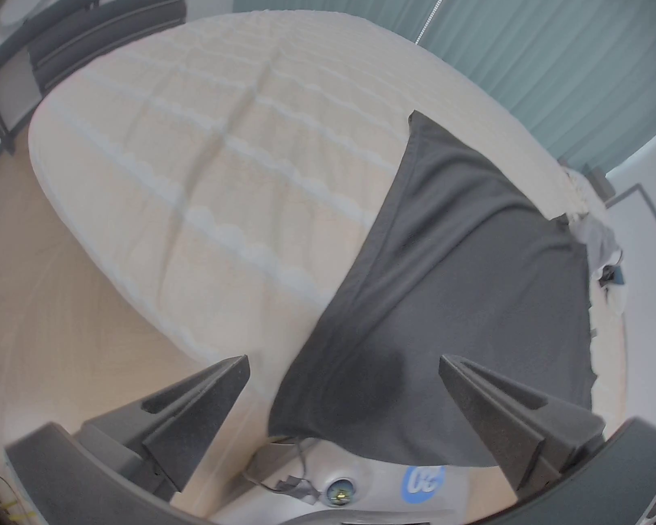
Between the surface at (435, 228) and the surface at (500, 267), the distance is 10.9 cm.
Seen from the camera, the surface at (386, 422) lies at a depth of 12.8 cm.
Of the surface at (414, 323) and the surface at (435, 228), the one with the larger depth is the surface at (435, 228).
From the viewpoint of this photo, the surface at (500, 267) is 20.4 cm away.
